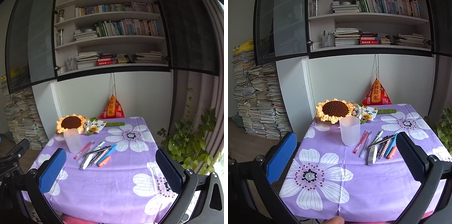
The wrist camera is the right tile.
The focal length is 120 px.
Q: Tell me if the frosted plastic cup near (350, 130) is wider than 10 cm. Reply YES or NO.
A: NO.
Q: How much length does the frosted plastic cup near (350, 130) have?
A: I'd put the frosted plastic cup near (350, 130) at 11.7 cm.
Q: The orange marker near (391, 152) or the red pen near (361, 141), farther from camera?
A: I'd go with the red pen.
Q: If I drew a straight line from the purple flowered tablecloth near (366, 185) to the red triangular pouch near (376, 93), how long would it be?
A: roughly 60.0 cm
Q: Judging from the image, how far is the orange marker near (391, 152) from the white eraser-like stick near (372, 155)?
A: It comes to 7.1 cm.
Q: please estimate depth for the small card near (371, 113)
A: Its depth is about 59.1 cm.
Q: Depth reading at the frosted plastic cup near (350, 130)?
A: Roughly 39.5 cm from the viewpoint.
